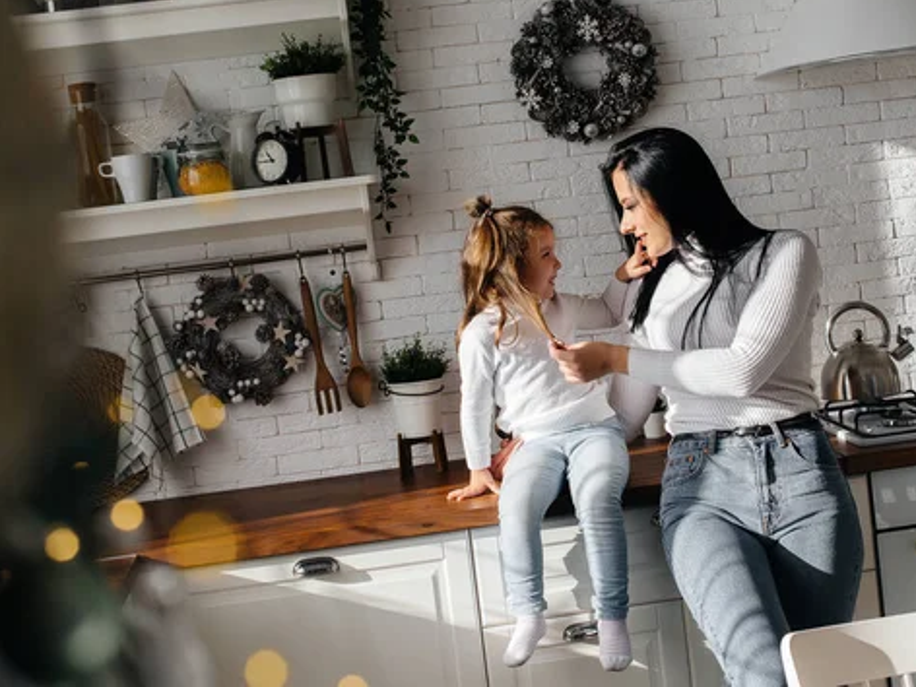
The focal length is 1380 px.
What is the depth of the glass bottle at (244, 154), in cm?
350.2
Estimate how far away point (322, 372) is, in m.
3.674
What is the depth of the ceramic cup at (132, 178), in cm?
337.3
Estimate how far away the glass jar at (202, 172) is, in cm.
339.1
